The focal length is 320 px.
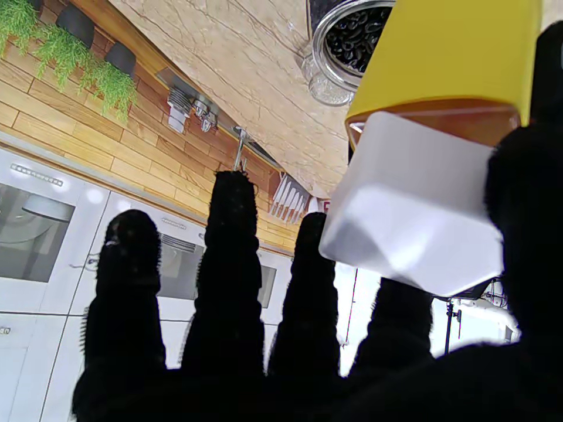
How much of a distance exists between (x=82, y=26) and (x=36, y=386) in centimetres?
55.9

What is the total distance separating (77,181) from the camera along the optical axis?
502 mm

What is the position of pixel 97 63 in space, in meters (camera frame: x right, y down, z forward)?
(-0.310, -0.248, 0.528)

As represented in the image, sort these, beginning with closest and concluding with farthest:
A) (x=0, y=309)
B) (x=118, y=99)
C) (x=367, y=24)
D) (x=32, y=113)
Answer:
(x=367, y=24) → (x=0, y=309) → (x=32, y=113) → (x=118, y=99)

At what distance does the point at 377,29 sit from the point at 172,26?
1.107 feet

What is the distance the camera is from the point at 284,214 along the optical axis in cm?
101.9

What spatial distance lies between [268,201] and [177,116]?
1.248 ft

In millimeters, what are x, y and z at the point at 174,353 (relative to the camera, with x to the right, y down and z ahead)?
(-225, 299, 667)

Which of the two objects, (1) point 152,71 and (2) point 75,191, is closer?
(2) point 75,191

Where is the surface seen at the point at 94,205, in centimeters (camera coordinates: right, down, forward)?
(-31.1, -0.9, 52.4)

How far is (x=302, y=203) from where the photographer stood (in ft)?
3.517

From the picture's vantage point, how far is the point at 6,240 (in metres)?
0.424

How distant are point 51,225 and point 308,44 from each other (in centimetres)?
45.4

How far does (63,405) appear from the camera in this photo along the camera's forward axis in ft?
1.591

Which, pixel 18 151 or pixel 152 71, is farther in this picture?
pixel 152 71

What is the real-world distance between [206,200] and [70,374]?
41.2 cm

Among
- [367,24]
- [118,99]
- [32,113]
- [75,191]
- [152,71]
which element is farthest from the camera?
[152,71]

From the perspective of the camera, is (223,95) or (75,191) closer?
(75,191)

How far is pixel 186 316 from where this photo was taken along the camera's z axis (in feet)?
2.279

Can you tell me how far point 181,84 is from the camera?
693mm

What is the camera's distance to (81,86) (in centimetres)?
50.7

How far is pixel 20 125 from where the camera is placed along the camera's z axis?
0.436 metres

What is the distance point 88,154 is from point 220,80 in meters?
0.251
